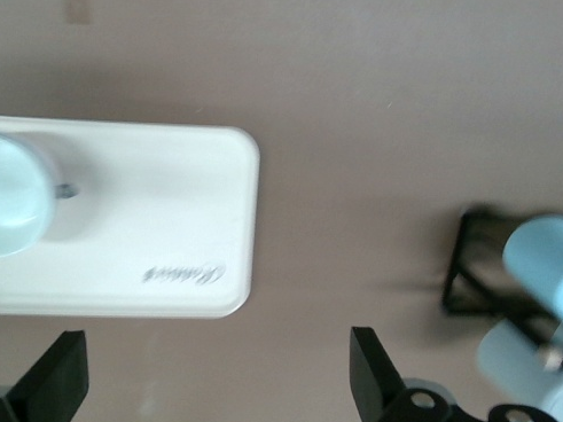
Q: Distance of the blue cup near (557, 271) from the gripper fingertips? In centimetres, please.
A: Distance from the fingertips to the blue cup near (557, 271): 36.4 cm.
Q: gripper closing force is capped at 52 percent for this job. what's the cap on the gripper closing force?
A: it's capped at 52 percent.
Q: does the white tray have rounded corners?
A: yes, its corners are rounded.
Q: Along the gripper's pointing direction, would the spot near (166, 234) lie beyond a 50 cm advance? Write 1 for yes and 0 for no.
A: 0
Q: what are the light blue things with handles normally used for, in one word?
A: drinking
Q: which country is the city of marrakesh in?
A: morocco
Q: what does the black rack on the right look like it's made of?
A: metal wire or rods
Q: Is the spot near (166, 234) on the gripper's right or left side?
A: The spot near (166, 234) lies to the gripper's left.
